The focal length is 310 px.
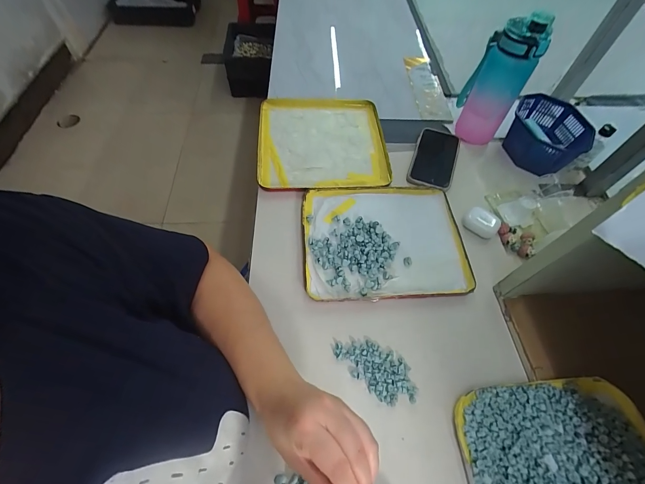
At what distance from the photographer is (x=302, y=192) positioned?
1.744ft

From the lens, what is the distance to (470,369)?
0.39 m

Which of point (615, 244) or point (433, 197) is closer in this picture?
point (615, 244)

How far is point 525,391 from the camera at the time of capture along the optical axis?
1.196 ft

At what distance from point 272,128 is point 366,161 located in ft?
0.71

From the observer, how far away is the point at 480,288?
45.8 centimetres

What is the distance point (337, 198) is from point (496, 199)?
0.29 metres

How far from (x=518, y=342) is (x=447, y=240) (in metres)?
0.17

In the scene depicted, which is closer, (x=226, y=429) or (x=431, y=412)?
(x=226, y=429)

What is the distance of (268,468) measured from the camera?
33.3 cm

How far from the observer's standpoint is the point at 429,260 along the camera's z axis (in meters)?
0.48

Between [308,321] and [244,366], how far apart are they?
0.12 metres

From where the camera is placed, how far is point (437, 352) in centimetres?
40.5

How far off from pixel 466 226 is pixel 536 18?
341 mm

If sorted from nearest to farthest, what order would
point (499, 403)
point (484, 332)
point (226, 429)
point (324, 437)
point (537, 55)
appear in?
point (324, 437) → point (226, 429) → point (499, 403) → point (484, 332) → point (537, 55)

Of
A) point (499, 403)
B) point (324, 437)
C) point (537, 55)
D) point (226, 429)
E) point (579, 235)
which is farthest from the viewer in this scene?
point (537, 55)

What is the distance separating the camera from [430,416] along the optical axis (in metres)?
0.36

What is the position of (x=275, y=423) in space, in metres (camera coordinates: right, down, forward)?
(-0.042, 0.162, 0.273)

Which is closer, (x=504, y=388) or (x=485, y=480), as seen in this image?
(x=485, y=480)

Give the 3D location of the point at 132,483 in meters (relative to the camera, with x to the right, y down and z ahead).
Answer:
(-0.126, 0.160, 0.202)

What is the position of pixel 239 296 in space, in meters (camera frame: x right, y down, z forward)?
(-0.103, 0.068, 0.378)

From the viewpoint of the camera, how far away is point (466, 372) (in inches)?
15.32

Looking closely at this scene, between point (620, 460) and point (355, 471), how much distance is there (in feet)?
1.00
